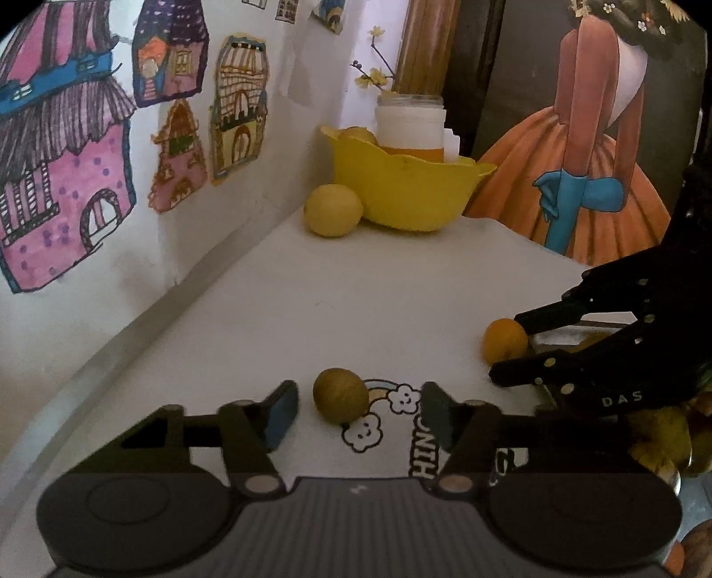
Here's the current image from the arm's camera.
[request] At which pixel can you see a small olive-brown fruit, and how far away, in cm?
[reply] <341, 396>, 15 centimeters
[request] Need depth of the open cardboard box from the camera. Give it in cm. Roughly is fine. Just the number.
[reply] can't see any open cardboard box
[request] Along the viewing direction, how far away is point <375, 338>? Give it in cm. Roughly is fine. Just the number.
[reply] 22
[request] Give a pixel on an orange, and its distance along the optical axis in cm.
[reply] <505, 340>, 21 centimeters
